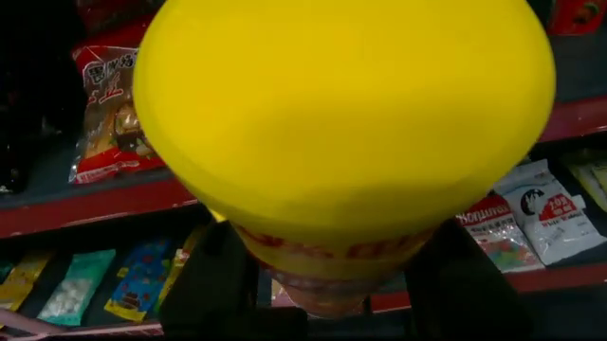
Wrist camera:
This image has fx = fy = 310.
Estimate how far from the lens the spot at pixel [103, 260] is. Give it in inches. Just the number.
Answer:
35.7
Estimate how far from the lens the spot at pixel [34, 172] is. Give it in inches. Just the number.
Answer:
21.4
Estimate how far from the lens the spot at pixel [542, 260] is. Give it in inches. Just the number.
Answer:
24.6
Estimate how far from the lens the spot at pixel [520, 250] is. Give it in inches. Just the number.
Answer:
25.1
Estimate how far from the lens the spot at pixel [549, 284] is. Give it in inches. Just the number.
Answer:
24.5
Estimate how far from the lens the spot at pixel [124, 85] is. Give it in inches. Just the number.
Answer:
17.9
